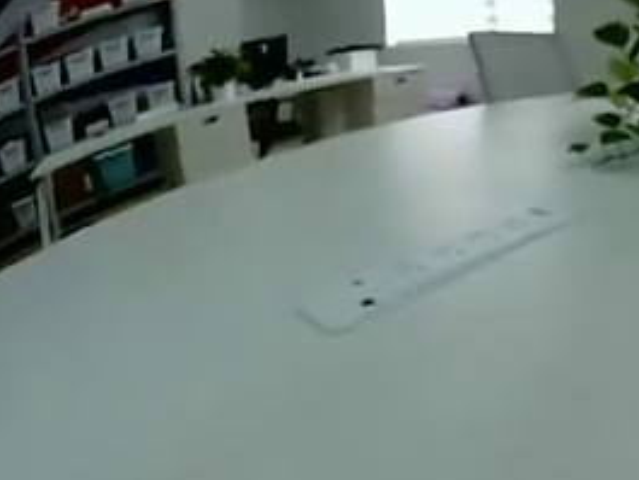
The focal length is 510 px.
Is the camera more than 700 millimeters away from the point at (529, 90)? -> Yes
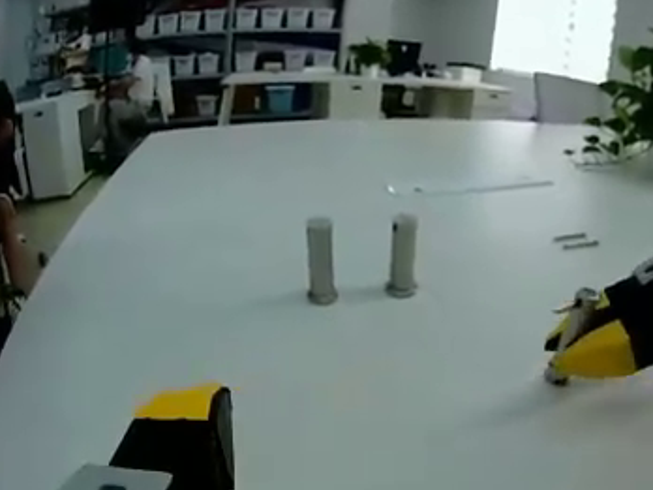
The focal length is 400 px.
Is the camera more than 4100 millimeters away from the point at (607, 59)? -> No
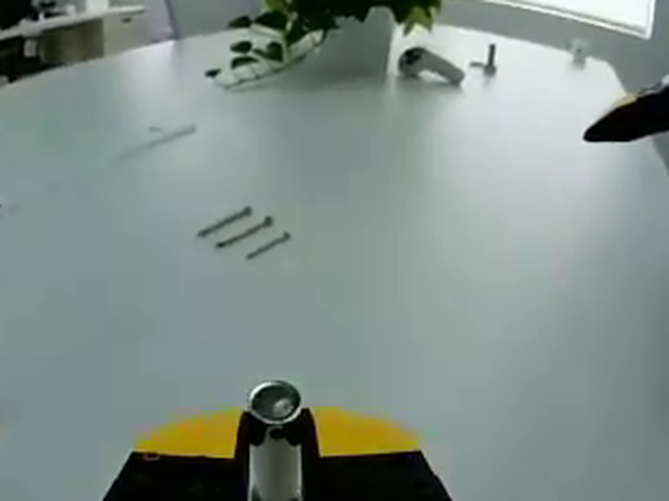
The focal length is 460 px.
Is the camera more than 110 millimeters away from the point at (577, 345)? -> Yes
